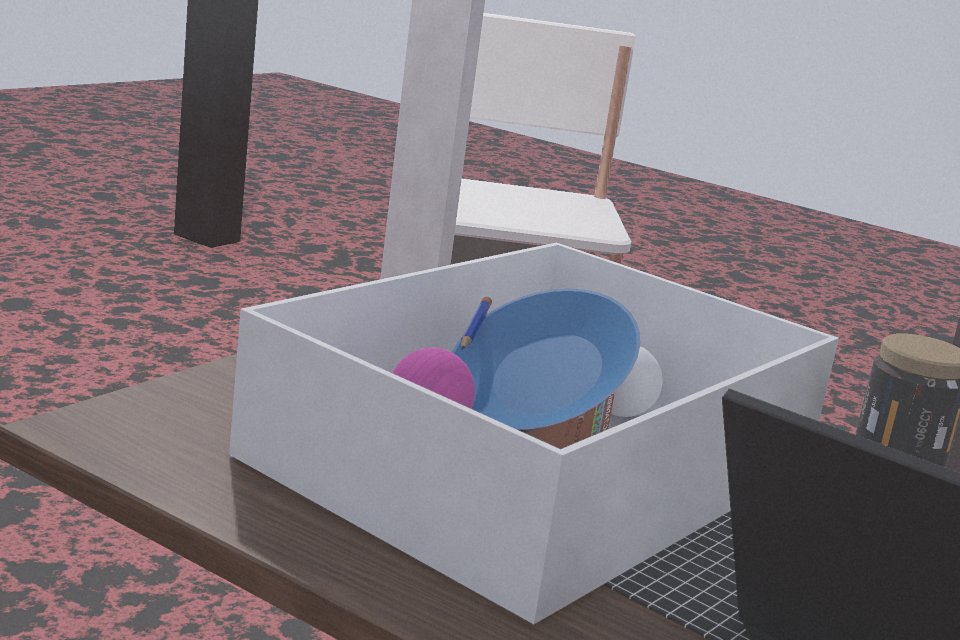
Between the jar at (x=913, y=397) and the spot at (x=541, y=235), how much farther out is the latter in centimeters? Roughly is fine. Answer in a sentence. The range offset of the spot at (x=541, y=235) beyond the jar at (x=913, y=397) is 165 centimetres.
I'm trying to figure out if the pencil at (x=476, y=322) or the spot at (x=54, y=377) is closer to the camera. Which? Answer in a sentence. Between the pencil at (x=476, y=322) and the spot at (x=54, y=377), the lens is nearest to the pencil at (x=476, y=322).
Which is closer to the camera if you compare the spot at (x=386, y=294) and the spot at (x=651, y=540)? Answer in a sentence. Out of the spot at (x=386, y=294) and the spot at (x=651, y=540), closest to the camera is the spot at (x=651, y=540).
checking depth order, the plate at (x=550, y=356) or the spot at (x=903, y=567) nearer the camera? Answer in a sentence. Of the plate at (x=550, y=356) and the spot at (x=903, y=567), the lower depth value goes to the spot at (x=903, y=567).
